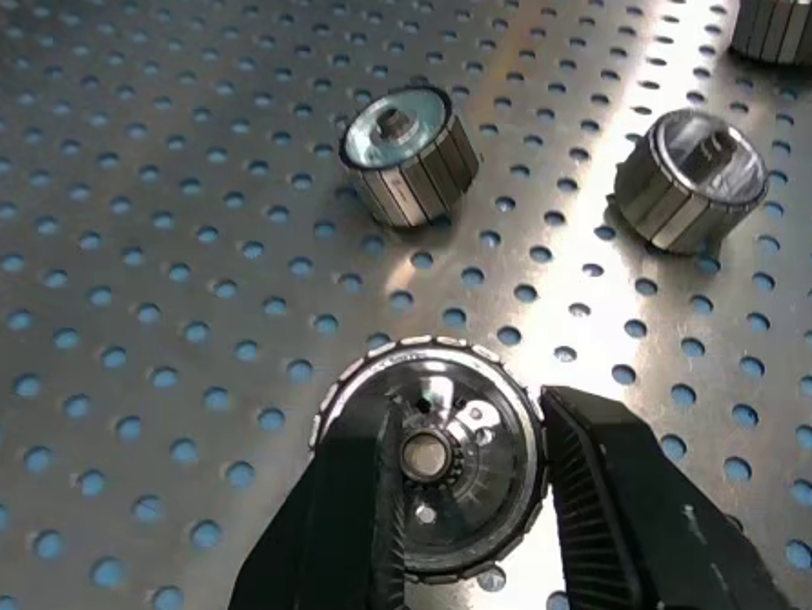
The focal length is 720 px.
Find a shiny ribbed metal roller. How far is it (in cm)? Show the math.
Pixel: (408, 157)
Edges: (380, 99), (438, 215)
Size in pixels = sqrt((438 - 380)^2 + (215 - 99)^2) = 130 px
Real size ≈ 3.9 cm
Distance = focal length * real size / size in pixels = 720 * 3.9 / 130 = 21.6 cm
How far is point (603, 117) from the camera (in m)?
0.246
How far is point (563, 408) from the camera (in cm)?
9.9
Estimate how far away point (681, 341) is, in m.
0.195
